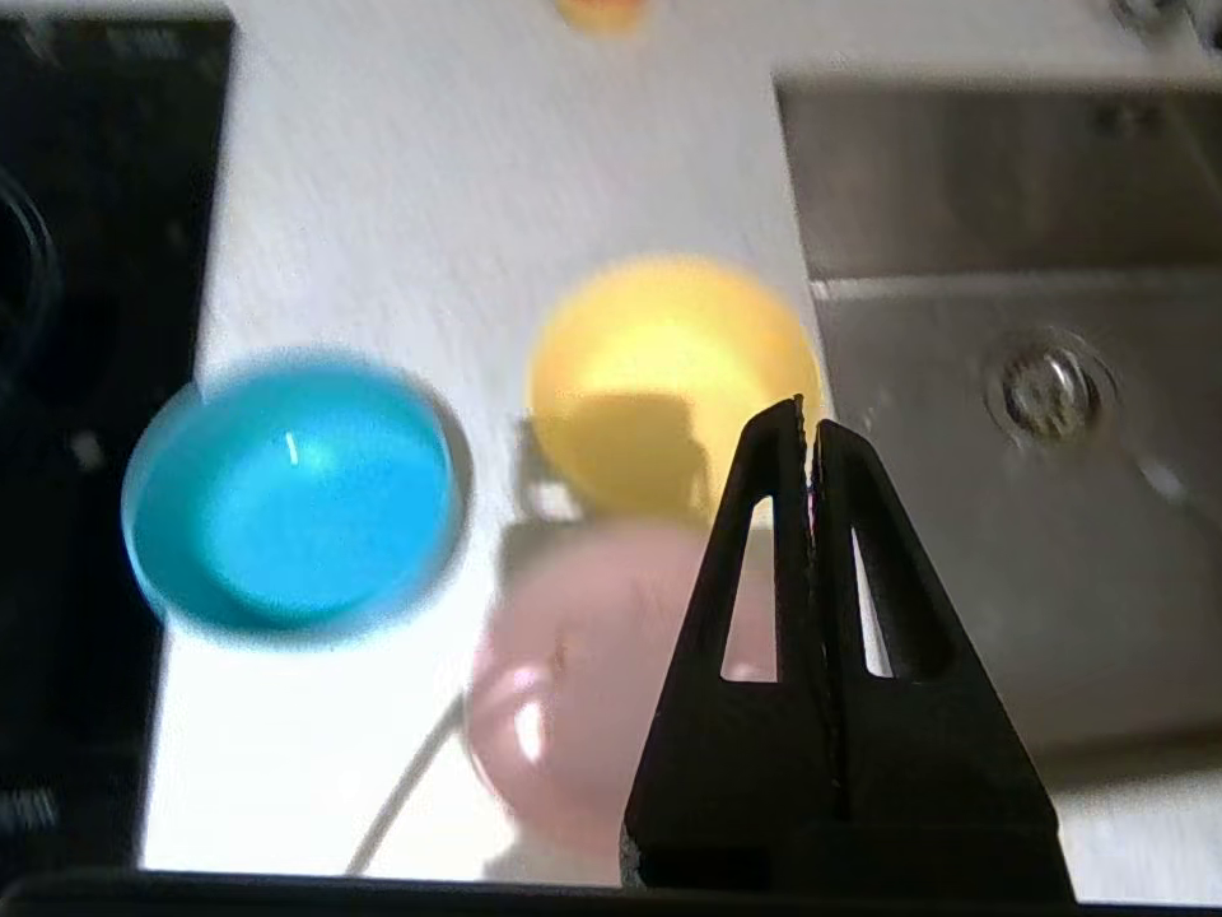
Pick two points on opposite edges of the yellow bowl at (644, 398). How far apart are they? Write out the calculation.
True size ≈ 12.4 cm
Edge pixels: (569, 492), (745, 274)
Apparent size = √((745 - 569)² + (492 - 274)²) = 280 px
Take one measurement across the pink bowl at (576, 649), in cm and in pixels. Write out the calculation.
True size ≈ 11.1 cm
Edge pixels: (525, 827), (612, 525)
Apparent size = √((612 - 525)² + (827 - 525)²) = 314 px
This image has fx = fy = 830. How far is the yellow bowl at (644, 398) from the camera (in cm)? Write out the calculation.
Depth = focal length × true size / apparent size = 830 × 12.4 / 280 = 36.8 cm
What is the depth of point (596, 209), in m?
0.428
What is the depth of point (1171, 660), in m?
0.623
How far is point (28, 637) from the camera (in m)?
0.323
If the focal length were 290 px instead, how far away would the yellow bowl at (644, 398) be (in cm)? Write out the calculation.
Depth = focal length × true size / apparent size = 290 × 12.4 / 280 = 12.8 cm
